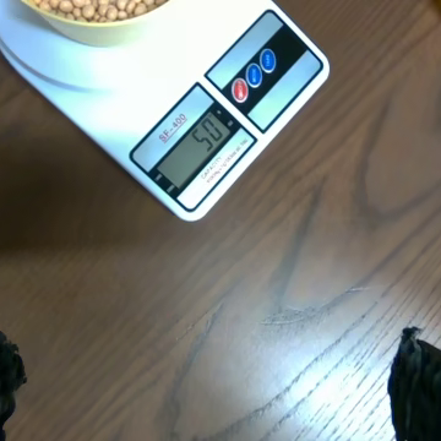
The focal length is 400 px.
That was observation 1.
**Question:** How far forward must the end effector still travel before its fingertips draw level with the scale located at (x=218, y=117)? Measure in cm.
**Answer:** 19.7 centimeters.

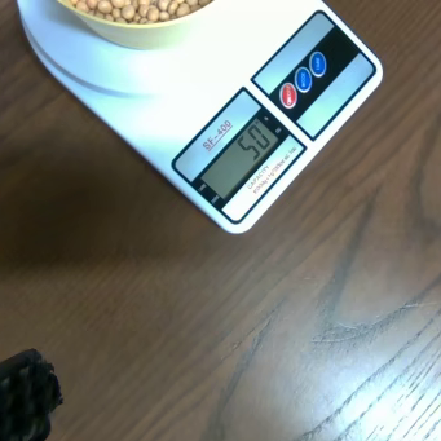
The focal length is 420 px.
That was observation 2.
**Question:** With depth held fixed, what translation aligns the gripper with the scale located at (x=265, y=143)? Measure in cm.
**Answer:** Right by 0.6 centimeters and up by 0.7 centimeters.

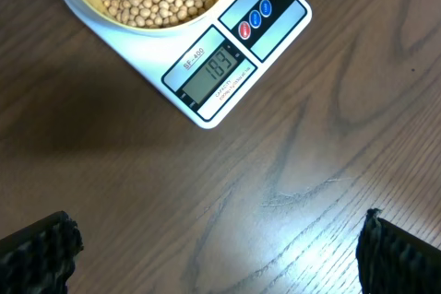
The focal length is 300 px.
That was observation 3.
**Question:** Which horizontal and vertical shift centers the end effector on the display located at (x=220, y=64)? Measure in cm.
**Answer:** Right by 0.0 centimeters and up by 0.7 centimeters.

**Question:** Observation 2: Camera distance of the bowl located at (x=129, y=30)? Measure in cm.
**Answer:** 20.1 centimeters.

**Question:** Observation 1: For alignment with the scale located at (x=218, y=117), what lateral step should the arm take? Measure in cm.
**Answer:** Right by 0.6 centimeters.

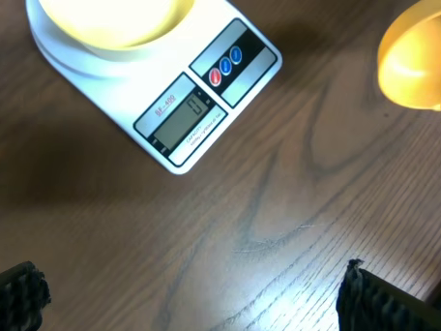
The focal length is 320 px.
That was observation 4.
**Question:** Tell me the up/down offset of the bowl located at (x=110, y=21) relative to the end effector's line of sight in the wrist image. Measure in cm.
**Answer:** Up by 7.2 centimeters.

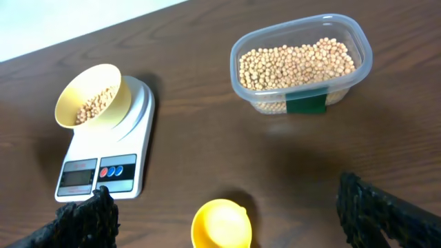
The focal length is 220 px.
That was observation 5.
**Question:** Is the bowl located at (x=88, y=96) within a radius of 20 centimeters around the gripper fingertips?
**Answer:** No.

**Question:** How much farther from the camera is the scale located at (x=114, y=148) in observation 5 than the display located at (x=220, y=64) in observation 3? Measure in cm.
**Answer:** 8.6 centimeters.

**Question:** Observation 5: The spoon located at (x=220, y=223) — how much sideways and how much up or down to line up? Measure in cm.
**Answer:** Right by 0.2 centimeters and down by 13.6 centimeters.

